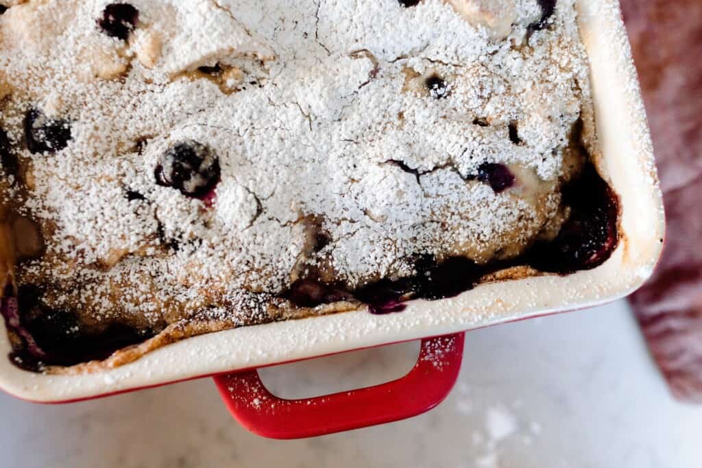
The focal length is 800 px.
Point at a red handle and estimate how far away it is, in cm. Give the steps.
Position in the image: (347, 404)
Endpoints: (235, 416), (456, 377)
Size in the image = √((456 − 235)² + (416 − 377)²) = 224 px
Actual size ≈ 8.0 cm
Distance = focal length × actual size / size in the image = 800 × 8.0 / 224 = 28.6 cm
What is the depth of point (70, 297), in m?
0.283
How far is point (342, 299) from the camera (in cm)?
28.9
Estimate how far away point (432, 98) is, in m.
0.294
